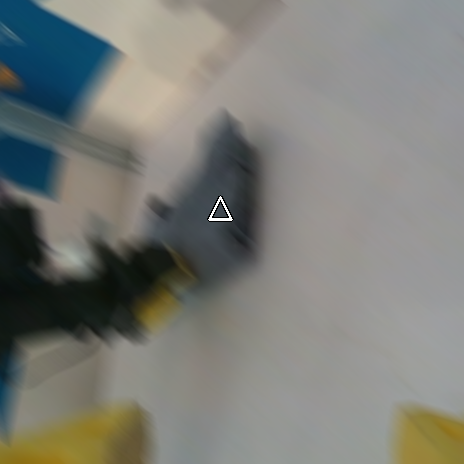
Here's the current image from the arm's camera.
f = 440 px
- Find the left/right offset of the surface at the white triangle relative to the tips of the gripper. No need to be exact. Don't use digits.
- Left five centimetres.
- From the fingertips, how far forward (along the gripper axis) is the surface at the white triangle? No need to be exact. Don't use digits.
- Thirty-seven centimetres.
